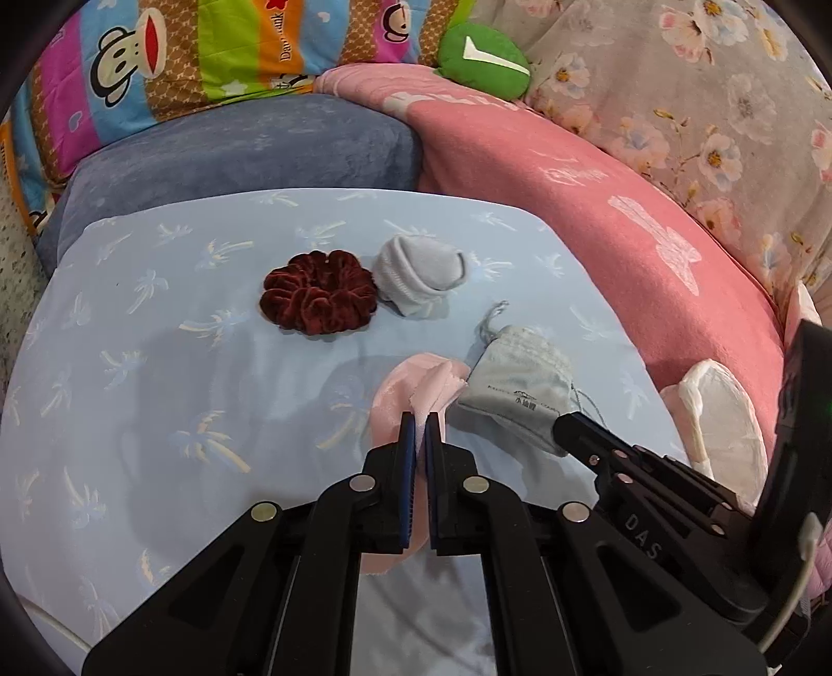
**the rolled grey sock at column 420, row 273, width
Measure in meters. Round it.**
Roughly 0.06 m.

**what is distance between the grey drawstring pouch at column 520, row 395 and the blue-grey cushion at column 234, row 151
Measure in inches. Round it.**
Roughly 20 in.

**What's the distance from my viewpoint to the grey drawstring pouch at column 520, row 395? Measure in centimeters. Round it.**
Roughly 16 cm.

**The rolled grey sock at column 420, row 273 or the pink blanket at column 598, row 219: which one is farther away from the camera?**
The pink blanket.

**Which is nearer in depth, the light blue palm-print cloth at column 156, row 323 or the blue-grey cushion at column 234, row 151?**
The light blue palm-print cloth.

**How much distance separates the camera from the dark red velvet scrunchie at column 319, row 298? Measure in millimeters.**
Roughly 195 mm.

